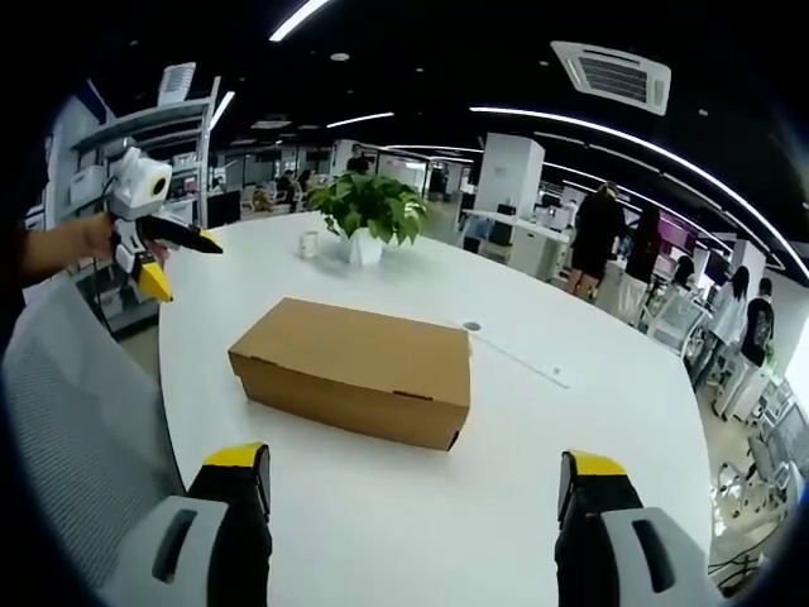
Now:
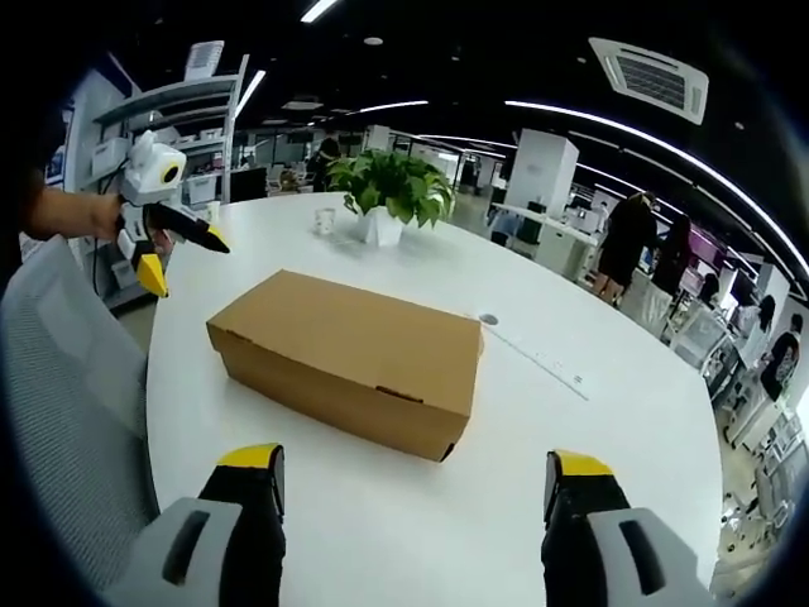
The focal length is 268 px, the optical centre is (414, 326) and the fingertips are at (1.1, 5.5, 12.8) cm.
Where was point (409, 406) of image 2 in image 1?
[420, 404]
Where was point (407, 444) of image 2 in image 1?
[417, 438]
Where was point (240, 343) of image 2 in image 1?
[265, 367]
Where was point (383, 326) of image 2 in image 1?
[387, 342]
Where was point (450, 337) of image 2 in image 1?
[441, 345]
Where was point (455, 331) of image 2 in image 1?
[445, 340]
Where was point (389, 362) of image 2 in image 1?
[398, 371]
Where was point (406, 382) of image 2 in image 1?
[413, 384]
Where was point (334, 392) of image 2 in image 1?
[350, 401]
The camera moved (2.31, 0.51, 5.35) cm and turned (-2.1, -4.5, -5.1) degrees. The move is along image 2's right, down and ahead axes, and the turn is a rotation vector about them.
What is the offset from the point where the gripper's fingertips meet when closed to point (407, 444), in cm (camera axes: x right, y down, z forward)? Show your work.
Match in image 1: (417, 438)
Lens distortion: small
Corrected for the turn = (417, 438) rotated by (2.1, 4.5, 5.1) degrees = (428, 428)
Shift in x = 428 - 407 = 21 px
Pixels from centre = 428 - 414 = 14 px
Depth = (focal length * move right - pixels from centre * move ahead) / shift = (268 * 2.31 - 14 * 5.35) / 21 = (619.08 - 74.9) / 21 = 544.18 / 21 = 25.9 cm
Right of the camera ≈ -0.7 cm
Down from the camera ≈ 12.3 cm
Offset = (right, down, depth) - fingertips = (-0.7, 12.3, 25.9) - (1.1, 5.5, 12.8) = (-1.8, 6.8, 13.1) cm
Between the fingers? no
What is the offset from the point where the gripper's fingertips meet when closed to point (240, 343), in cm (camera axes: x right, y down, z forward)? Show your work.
Match in image 1: (265, 367)
Lens distortion: too large to triangulate
Depth ≈ 23.8 cm
Right of the camera ≈ -18.2 cm
Down from the camera ≈ 1.8 cm
Offset = (right, down, depth) - fingertips = (-18.2, 1.8, 23.8) - (1.1, 5.5, 12.8) = (-19.3, -3.7, 11.0) cm
Between the fingers? no
